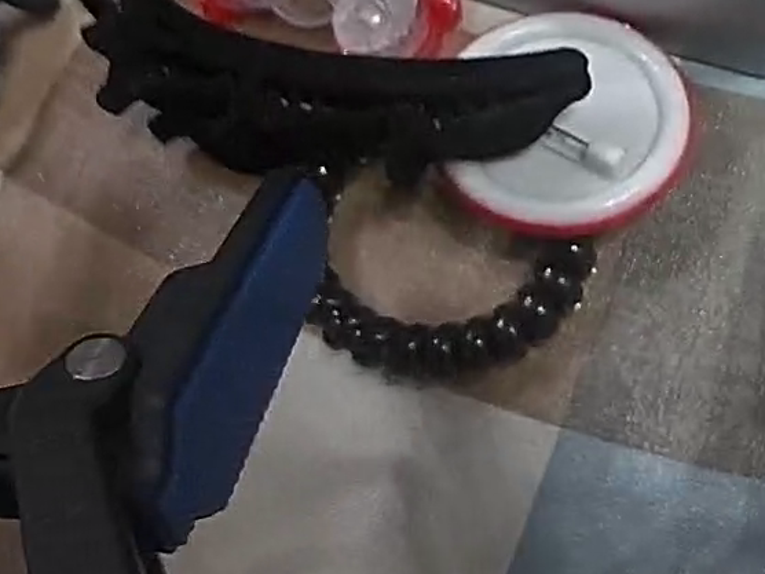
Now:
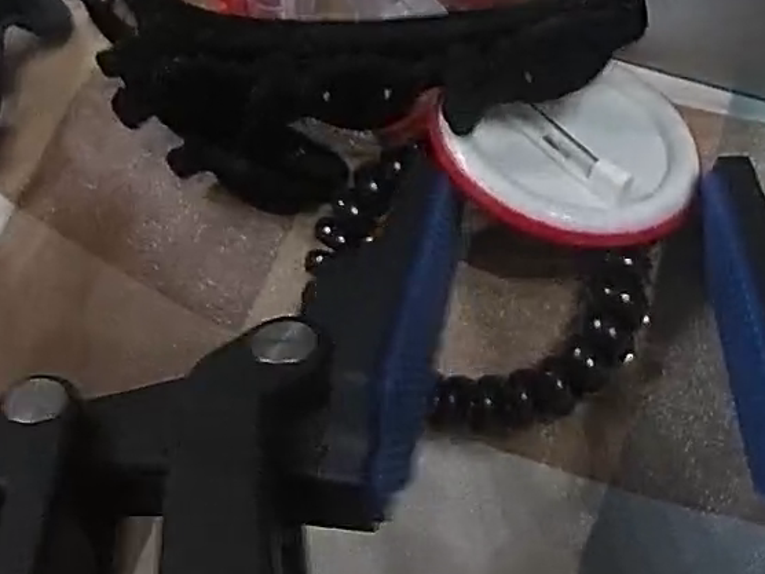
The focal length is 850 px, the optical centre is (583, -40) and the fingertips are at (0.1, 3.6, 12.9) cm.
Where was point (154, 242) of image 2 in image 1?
[137, 205]
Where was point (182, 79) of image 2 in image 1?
[153, 58]
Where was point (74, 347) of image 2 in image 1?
[62, 305]
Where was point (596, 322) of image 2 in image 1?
[547, 272]
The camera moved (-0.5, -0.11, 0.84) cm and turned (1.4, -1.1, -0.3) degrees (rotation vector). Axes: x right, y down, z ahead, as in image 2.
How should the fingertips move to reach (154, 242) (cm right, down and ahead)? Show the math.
In image 1: (137, 205)
Lens distortion: too large to triangulate
Depth by eye ≈ 13.3 cm
Right of the camera ≈ -7.7 cm
Down from the camera ≈ 5.1 cm
From the fingertips = (right, down, depth) − fingertips = (-7.7, 5.1, 13.3) − (0.1, 3.6, 12.9) = (-7.8, 1.5, 0.4) cm
Is that point where the fingertips would close? no
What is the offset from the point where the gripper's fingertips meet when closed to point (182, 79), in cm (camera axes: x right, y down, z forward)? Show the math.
In image 1: (153, 58)
Lens distortion: too large to triangulate
Depth by eye ≈ 12.4 cm
Right of the camera ≈ -6.4 cm
Down from the camera ≈ 1.9 cm
From the fingertips = (right, down, depth) − fingertips = (-6.4, 1.9, 12.4) − (0.1, 3.6, 12.9) = (-6.5, -1.7, -0.5) cm
Is that point where the fingertips would close? no
